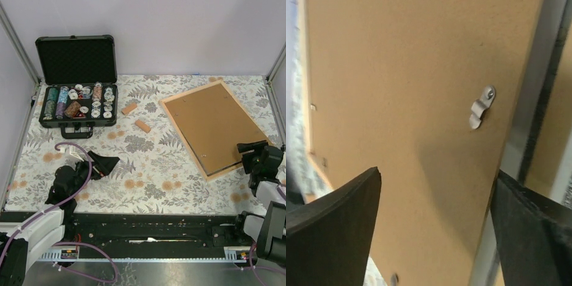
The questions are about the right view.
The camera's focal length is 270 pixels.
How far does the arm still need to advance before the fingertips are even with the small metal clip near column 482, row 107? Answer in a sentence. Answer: To be level with the small metal clip near column 482, row 107, the gripper must still advance 3.3 centimeters.
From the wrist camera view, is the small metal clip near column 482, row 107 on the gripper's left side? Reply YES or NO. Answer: NO.
